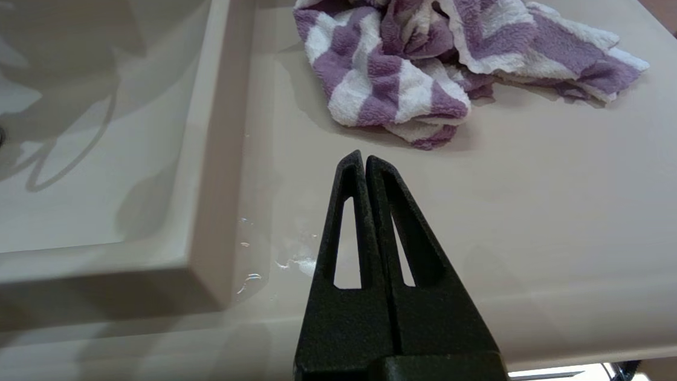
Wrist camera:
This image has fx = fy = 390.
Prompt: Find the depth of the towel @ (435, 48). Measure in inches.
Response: 10.5 inches

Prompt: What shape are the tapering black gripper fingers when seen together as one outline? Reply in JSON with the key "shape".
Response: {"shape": "triangular"}

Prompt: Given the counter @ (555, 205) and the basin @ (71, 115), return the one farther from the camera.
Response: the basin

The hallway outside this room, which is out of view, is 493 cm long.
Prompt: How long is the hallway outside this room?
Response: The hallway is 493 cm long.

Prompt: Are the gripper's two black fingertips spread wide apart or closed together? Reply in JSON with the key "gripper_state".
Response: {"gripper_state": "closed"}

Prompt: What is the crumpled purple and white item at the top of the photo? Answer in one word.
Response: Towel

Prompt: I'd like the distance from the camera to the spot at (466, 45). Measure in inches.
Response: 11.0 inches

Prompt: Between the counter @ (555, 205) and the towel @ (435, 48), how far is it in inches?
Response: 5.2 inches

